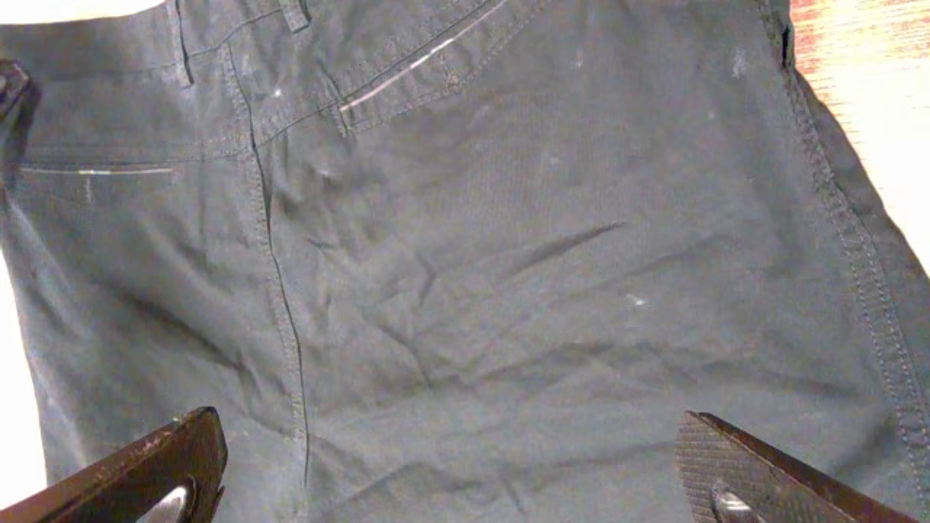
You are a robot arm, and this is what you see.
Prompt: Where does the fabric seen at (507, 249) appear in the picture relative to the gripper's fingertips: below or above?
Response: above

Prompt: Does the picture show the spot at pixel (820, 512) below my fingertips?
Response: yes

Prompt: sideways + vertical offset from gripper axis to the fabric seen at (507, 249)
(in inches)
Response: right: 1; down: 1

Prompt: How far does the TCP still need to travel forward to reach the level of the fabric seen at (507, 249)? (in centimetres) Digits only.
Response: 15

